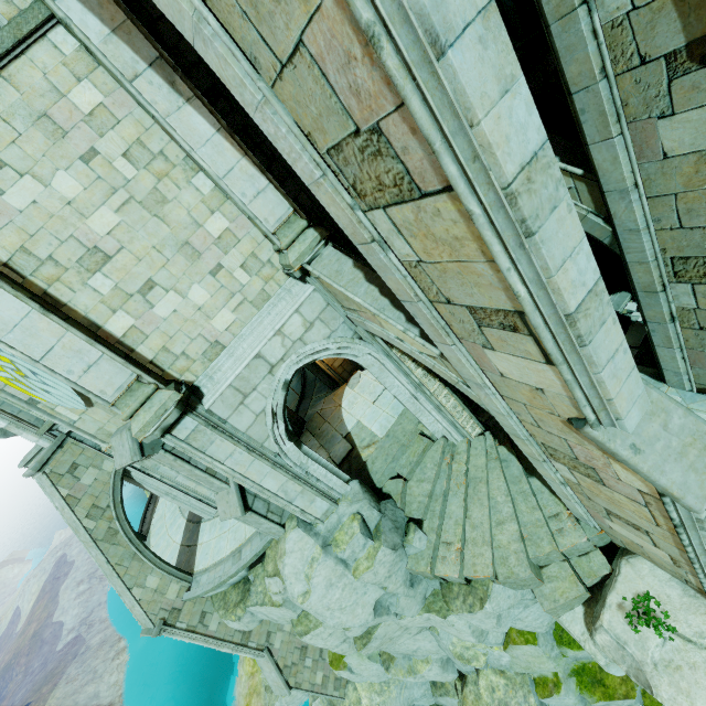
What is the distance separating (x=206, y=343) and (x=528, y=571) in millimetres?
8436

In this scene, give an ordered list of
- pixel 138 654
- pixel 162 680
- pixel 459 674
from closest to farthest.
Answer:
1. pixel 459 674
2. pixel 162 680
3. pixel 138 654

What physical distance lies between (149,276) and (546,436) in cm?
721

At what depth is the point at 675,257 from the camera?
20.9 ft

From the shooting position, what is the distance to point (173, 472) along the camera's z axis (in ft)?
26.5

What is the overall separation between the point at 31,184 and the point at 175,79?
9.01 ft

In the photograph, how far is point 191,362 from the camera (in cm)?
702

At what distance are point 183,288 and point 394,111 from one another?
559cm

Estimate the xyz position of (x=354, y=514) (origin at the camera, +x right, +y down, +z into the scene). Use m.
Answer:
(0.04, 4.02, 8.77)

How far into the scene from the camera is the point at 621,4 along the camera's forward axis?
4309 mm

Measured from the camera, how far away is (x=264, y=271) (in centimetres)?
729

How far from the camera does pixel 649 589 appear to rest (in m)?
6.98

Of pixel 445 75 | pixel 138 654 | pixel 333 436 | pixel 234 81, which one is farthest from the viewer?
pixel 138 654

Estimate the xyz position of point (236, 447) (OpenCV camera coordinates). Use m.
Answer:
(-2.38, 1.93, 7.21)

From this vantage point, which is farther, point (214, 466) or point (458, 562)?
point (458, 562)

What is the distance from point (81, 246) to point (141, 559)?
448 inches

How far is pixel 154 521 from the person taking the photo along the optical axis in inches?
723

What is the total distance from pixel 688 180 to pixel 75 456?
16999mm

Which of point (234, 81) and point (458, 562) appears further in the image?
point (458, 562)

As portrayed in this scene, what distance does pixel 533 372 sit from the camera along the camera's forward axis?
396cm

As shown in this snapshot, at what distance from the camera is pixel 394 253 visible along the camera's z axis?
389cm

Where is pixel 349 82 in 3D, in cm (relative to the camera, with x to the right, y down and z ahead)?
(-3, -181, 236)

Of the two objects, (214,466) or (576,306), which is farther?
(214,466)
